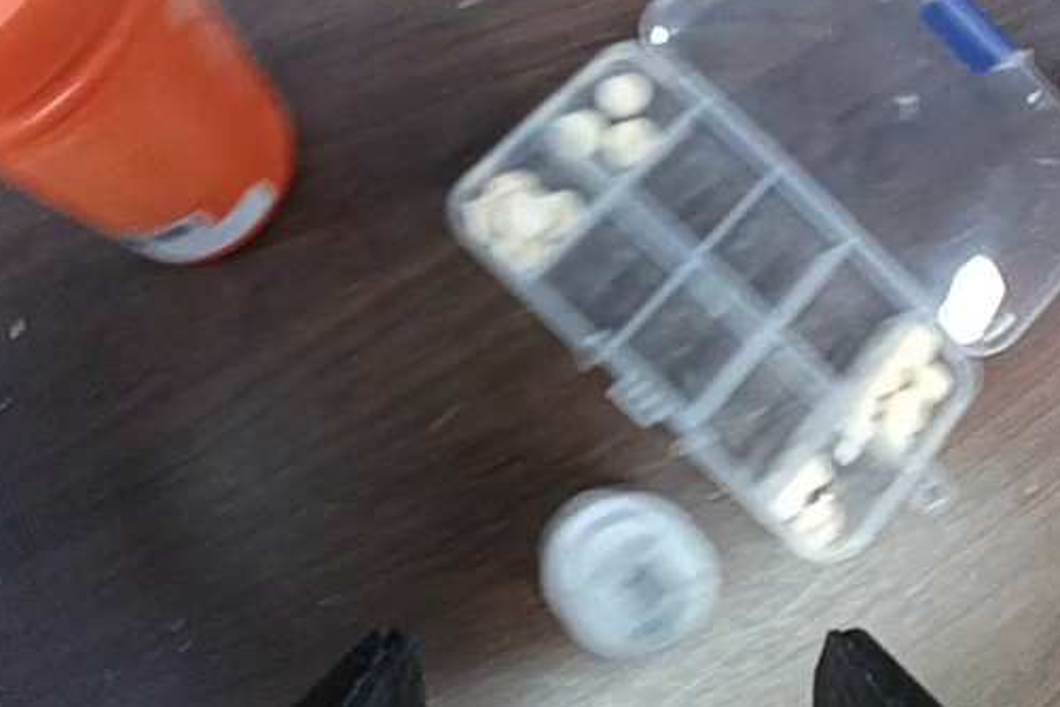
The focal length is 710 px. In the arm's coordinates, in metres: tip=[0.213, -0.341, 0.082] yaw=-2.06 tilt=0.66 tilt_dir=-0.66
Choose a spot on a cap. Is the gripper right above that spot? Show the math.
Cap: at (629, 566)
Going straight down, the gripper lands at: (604, 636)
Offset right in the image ≈ 0.004 m
Offset up in the image ≈ 0.012 m
Image right, in the arm's axes = (cos(yaw), sin(yaw)) = (cos(-2.06), sin(-2.06)) = (-0.470, -0.883)
Image up, in the arm's axes = (-sin(yaw), cos(yaw)) = (0.883, -0.470)
Move = offset right × image right + offset up × image up = 0.004 × (-0.470, -0.883) + 0.012 × (0.883, -0.470) = (0.009, -0.009) m
Target = tip + move = (0.213, -0.341) + (0.009, -0.009) = (0.222, -0.350) m
Distance to move = √(0.009² + (-0.009)²) = 0.013 m
Lined up (within 0.02 m)? 0.013 < 0.02, so yes
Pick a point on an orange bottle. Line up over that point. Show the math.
Orange bottle: at (83, 73)
Going straight down, the gripper lands at: (604, 636)
Offset right in the image ≈ -0.084 m
Offset up in the image ≈ 0.081 m
Image right, in the arm's axes = (cos(yaw), sin(yaw)) = (cos(-2.06), sin(-2.06)) = (-0.470, -0.883)
Image up, in the arm's axes = (-sin(yaw), cos(yaw)) = (0.883, -0.470)
Move = offset right × image right + offset up × image up = -0.084 × (-0.470, -0.883) + 0.081 × (0.883, -0.470) = (0.111, 0.036) m
Target = tip + move = (0.213, -0.341) + (0.111, 0.036) = (0.324, -0.305) m
Distance to move = √(0.111² + 0.036²) = 0.117 m
Lined up before moving (within 0.02 m)? 0.117 ≥ 0.02, so no
